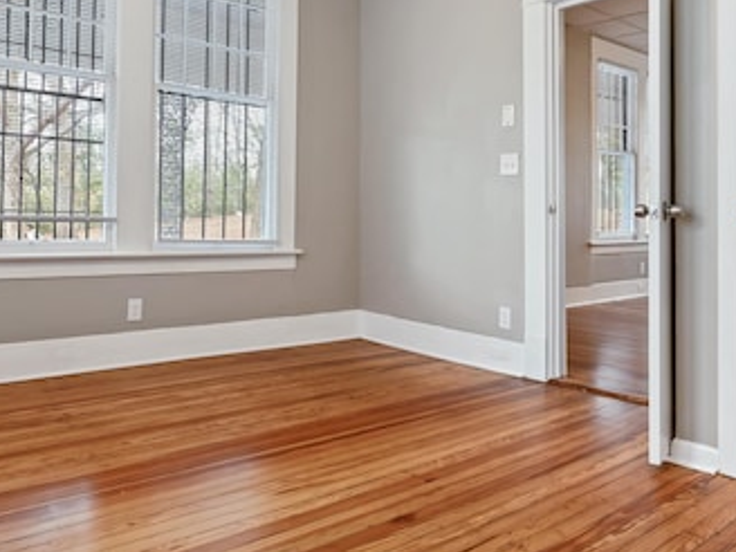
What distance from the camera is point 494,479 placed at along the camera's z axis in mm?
2264

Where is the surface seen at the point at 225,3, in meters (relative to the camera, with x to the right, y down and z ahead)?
(-0.92, -1.77, 4.04)

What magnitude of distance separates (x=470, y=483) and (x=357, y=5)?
3.60 meters

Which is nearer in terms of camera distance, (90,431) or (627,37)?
(90,431)

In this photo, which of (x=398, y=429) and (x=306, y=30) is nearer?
(x=398, y=429)

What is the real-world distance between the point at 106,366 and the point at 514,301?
2324mm

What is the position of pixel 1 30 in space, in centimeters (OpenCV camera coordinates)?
(-191, -129, 326)

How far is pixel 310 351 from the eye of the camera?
14.1 feet

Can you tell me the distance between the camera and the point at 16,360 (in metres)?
3.43

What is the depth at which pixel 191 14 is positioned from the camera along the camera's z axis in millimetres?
3903

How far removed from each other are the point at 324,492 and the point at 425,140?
265 cm

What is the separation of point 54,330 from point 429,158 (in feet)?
7.96

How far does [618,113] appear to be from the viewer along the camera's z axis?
6985mm

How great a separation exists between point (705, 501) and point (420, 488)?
88 centimetres

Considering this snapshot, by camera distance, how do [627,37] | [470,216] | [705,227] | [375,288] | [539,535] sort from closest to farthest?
[539,535] → [705,227] → [470,216] → [375,288] → [627,37]

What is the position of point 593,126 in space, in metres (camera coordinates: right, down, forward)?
(2.28, -1.53, 6.44)

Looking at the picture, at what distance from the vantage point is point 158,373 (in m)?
3.65

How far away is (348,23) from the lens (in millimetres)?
4566

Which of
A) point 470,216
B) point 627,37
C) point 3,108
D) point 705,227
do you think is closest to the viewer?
point 705,227

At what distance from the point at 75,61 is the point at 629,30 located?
518cm

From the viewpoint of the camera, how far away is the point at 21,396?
3174 millimetres

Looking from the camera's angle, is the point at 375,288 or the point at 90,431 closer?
the point at 90,431

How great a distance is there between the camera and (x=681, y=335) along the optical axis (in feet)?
7.86
